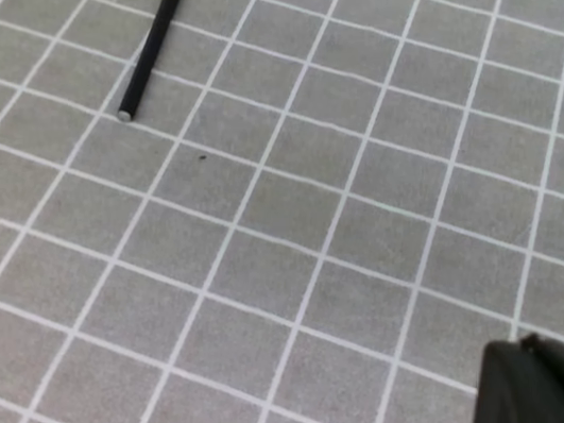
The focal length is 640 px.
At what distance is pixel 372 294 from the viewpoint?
1.048ft

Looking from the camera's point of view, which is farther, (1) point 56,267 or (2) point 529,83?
(2) point 529,83

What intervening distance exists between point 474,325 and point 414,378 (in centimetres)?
4.1

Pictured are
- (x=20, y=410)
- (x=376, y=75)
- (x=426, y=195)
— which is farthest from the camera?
(x=376, y=75)

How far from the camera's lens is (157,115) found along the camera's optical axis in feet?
1.200

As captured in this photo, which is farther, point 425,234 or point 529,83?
point 529,83

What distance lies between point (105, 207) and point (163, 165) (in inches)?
1.52

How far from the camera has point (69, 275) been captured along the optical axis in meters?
0.316

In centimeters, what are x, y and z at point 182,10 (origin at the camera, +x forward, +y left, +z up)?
(40.6, 6.3, 12.6)

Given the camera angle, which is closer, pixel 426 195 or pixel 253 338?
pixel 253 338

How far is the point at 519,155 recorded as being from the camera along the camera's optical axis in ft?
1.200

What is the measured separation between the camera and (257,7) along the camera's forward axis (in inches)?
16.18

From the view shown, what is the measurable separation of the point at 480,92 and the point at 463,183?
0.066 metres

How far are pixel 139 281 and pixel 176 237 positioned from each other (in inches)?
1.16

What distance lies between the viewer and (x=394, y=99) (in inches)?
14.99

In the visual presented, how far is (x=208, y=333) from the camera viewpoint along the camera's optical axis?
30.5 cm

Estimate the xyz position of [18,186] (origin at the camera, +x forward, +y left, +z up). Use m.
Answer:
(0.339, 0.139, 0.013)

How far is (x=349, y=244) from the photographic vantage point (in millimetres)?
332

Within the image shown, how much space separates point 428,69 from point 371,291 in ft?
0.496

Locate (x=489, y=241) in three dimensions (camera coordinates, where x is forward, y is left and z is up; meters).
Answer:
(0.337, -0.106, -0.016)

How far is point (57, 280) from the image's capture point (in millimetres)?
315

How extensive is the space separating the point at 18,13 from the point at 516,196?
12.34 inches

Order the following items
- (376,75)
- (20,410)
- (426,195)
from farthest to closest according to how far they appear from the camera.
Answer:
(376,75) → (426,195) → (20,410)
